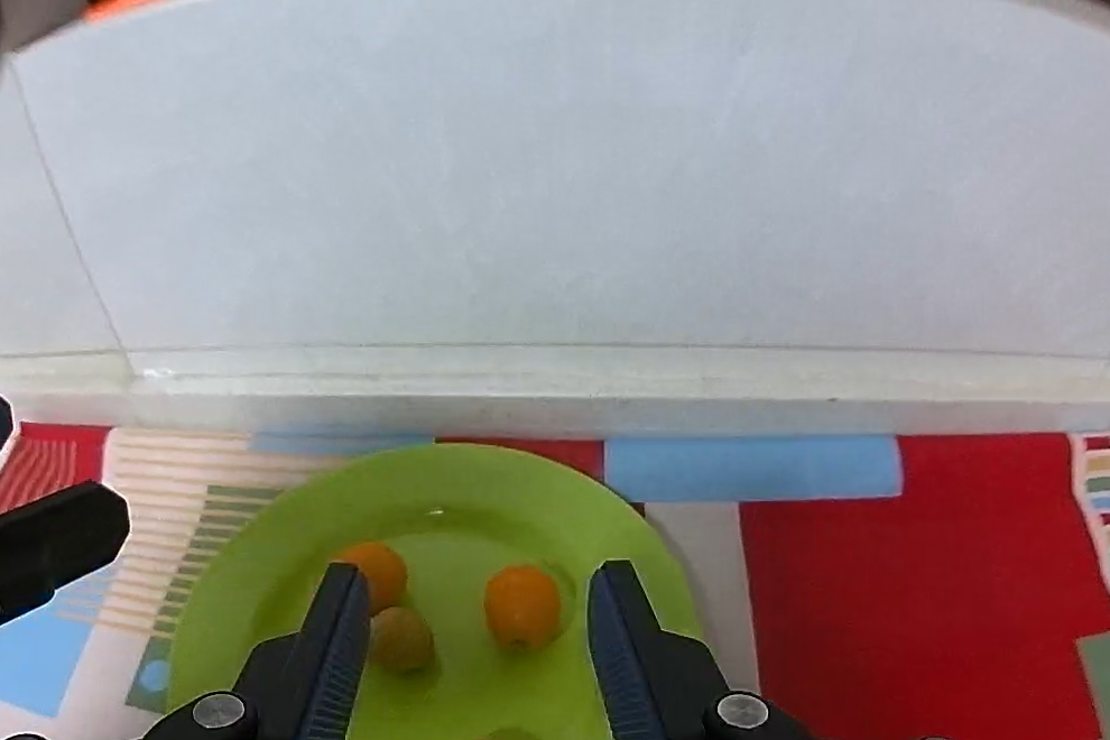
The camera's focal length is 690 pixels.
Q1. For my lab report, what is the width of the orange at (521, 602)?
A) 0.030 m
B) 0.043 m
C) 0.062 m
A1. A) 0.030 m

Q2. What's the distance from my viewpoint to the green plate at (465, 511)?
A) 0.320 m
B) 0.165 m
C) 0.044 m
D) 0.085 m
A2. A) 0.320 m

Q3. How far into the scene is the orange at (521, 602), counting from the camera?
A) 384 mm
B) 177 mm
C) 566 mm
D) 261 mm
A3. D) 261 mm

